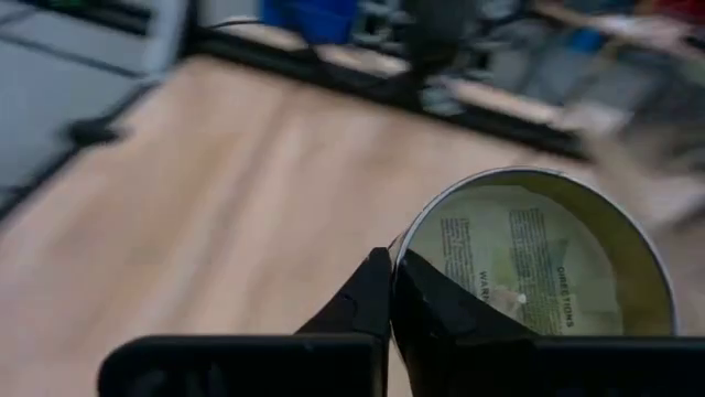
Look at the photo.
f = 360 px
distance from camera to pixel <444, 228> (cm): 13
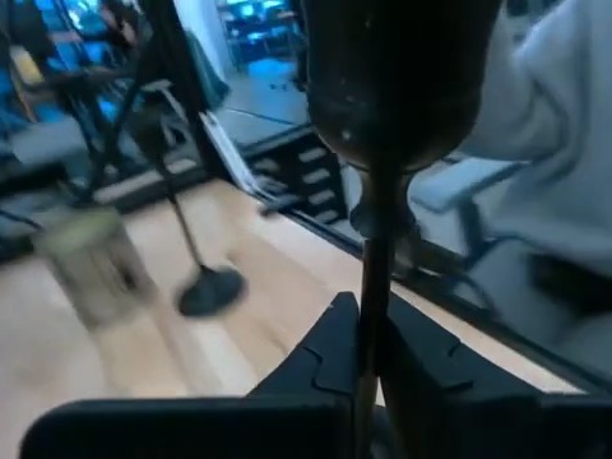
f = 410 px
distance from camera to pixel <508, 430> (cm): 4
